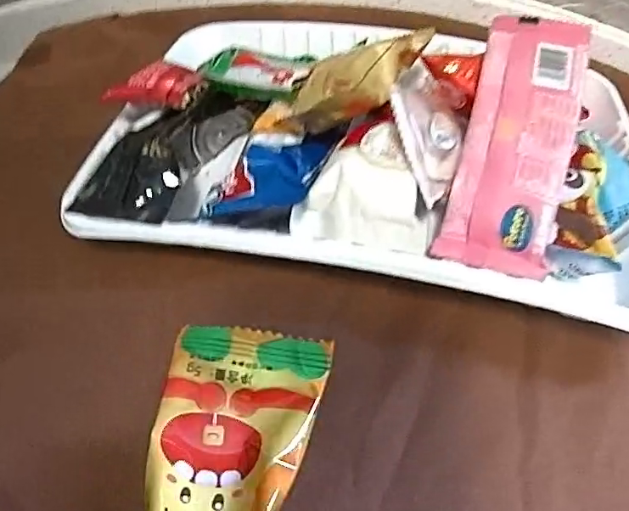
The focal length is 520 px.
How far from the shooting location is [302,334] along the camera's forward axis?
200 millimetres

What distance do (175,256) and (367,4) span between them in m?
0.227

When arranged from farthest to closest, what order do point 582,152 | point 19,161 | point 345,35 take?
point 345,35 > point 19,161 > point 582,152

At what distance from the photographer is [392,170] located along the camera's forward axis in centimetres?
19.4

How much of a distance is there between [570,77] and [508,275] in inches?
3.58

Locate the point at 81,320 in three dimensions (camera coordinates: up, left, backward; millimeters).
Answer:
(-25, 101, -209)

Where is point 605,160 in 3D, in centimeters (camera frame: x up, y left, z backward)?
(5.3, -13.4, -21.1)

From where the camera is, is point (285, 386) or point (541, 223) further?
point (541, 223)

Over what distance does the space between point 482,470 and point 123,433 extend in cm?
13.2

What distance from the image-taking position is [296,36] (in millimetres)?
319

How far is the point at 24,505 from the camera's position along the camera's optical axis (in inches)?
6.08

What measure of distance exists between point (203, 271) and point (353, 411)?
0.090m

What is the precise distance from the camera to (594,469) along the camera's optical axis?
16.1cm

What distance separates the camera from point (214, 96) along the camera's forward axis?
251mm

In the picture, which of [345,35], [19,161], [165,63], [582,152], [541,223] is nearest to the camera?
[541,223]

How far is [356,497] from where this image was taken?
15.8 centimetres

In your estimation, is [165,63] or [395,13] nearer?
[165,63]

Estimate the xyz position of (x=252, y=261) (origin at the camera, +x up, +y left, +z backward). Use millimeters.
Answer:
(-2, 27, -224)

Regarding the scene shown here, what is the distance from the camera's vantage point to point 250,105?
10.00 inches

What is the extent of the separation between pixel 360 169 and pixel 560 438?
123mm

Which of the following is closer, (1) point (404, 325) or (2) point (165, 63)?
(1) point (404, 325)

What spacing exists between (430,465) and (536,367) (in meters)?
0.061

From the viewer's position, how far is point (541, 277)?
0.185m
